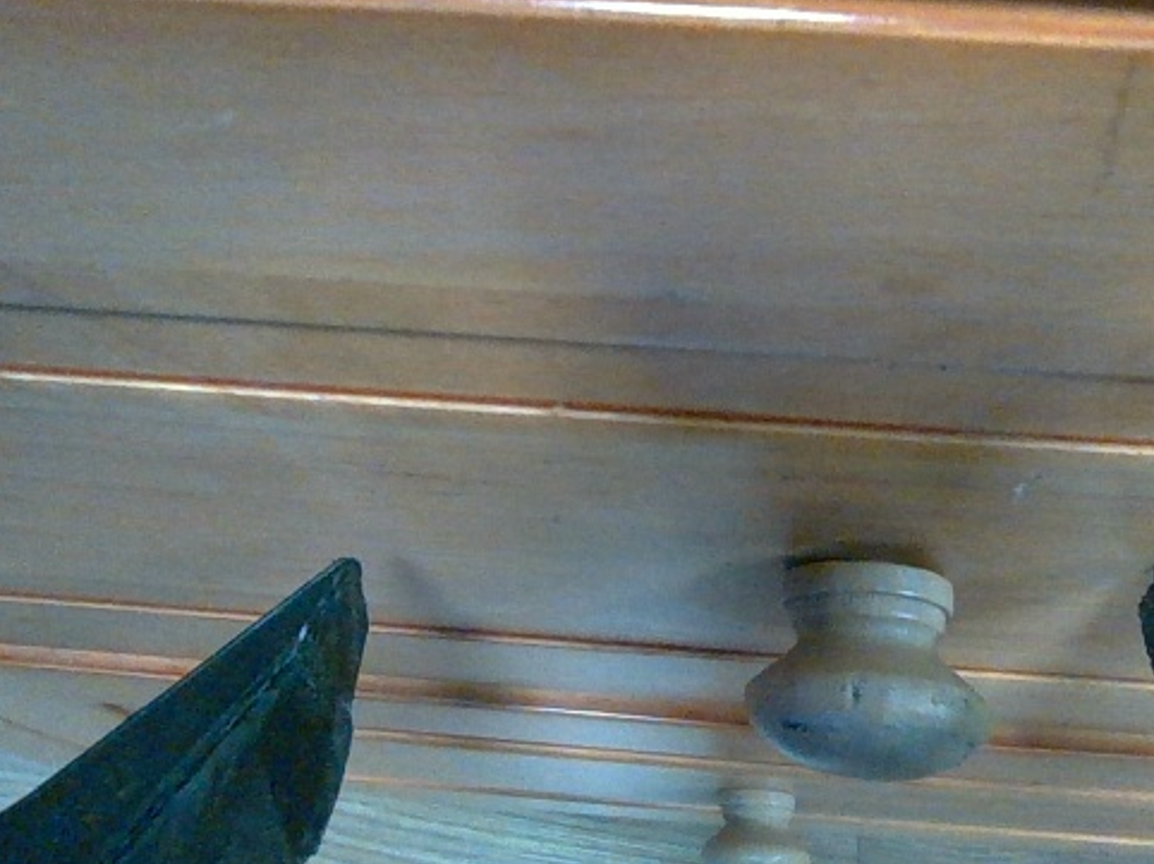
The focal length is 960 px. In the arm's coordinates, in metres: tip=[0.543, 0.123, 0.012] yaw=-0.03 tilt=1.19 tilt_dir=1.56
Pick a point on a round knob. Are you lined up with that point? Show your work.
Round knob: at (863, 671)
Spot straight below the gripper: (734, 582)
Error right in the picture ~ 0.011 m
Error up in the picture ~ -0.011 m
Picture right, in the arm's axes = (cos(yaw), sin(yaw)) = (cos(-0.03), sin(-0.03)) = (1.000, -0.030)
Picture up, in the arm's axes = (-sin(yaw), cos(yaw)) = (0.030, 1.000)
Move = error right * picture right + error up * picture up = 0.011 * (1.000, -0.030) + (-0.011) * (0.030, 1.000) = (0.011, -0.011) m
Target = tip + move = (0.543, 0.123) + (0.011, -0.011) = (0.554, 0.112) m
Length of the move = sqrt(0.011**2 + (-0.011)**2) = 0.016 m
Lined up (within 0.02 m)? 0.016 < 0.02, so yes
